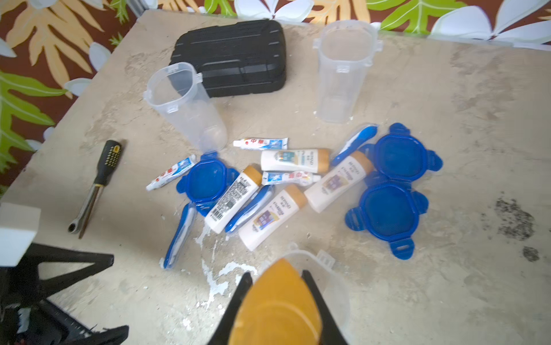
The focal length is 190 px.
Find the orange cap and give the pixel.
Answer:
(275,313)

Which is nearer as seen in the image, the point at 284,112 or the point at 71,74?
the point at 284,112

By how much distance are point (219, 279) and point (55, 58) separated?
0.682 meters

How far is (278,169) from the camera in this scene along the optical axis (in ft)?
1.126

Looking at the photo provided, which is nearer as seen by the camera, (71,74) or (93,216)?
(93,216)

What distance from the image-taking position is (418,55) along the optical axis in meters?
0.408

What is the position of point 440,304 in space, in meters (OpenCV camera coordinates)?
(0.225, 0.168, 0.262)

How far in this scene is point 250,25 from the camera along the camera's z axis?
1.352 ft

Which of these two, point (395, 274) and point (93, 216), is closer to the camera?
point (395, 274)

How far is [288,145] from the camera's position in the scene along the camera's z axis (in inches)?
14.86

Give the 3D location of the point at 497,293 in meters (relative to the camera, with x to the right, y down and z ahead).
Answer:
(0.297, 0.151, 0.257)

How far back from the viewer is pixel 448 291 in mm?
265

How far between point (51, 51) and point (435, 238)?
922mm

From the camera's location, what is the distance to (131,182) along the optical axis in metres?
0.402

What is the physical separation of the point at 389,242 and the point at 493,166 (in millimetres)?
209

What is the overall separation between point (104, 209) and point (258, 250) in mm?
329

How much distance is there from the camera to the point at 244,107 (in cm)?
42.6

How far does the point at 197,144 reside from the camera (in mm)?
361
